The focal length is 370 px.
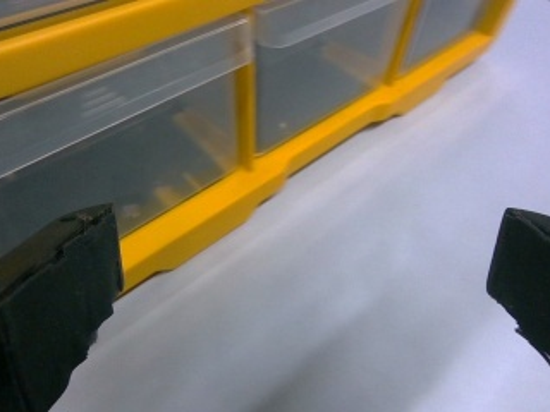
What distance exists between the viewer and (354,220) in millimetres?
208

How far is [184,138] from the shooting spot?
14.8cm

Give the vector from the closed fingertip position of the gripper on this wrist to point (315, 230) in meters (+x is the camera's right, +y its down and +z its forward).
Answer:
(0.013, 0.011, 0.090)

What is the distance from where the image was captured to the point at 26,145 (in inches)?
3.88

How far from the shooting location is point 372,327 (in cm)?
17.1

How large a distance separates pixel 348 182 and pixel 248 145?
0.075 m

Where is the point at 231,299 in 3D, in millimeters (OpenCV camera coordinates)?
(-21, 44, 175)

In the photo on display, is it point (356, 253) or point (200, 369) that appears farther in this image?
point (356, 253)

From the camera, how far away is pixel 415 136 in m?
0.253

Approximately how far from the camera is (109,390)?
0.488 feet

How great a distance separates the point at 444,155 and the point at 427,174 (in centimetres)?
2.4

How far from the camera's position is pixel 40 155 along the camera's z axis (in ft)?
0.333

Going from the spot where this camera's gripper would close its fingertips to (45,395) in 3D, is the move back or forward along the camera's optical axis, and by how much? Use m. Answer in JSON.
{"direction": "back", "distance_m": 0.050}

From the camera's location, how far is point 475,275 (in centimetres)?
19.0

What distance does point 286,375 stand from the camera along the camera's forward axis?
156mm

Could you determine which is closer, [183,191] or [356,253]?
[183,191]

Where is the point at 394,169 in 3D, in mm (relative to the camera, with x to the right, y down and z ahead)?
(74, -23, 234)

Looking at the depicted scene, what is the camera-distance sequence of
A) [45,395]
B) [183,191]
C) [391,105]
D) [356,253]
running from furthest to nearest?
[391,105]
[356,253]
[183,191]
[45,395]

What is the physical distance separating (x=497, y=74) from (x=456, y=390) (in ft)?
0.852

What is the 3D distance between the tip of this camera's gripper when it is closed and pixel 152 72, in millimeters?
62

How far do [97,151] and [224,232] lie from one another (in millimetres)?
84

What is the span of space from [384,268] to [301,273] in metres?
0.042

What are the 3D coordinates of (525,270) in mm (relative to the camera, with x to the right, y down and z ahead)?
(53, 14, 79)

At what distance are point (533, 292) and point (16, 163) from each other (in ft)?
0.421

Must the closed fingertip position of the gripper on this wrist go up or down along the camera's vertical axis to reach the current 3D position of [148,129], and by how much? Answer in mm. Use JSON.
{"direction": "up", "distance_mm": 29}

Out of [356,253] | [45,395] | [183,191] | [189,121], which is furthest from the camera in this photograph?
[356,253]
